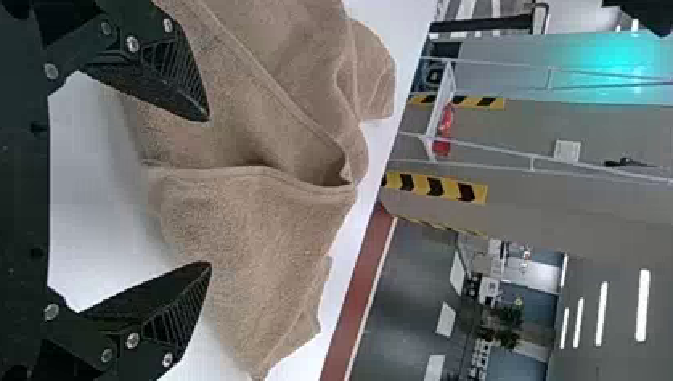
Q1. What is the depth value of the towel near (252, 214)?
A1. 1.0 ft

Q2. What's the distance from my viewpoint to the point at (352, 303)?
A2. 8.9 ft

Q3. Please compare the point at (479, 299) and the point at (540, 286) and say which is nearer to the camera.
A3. the point at (479, 299)

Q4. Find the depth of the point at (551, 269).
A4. 39.9 ft

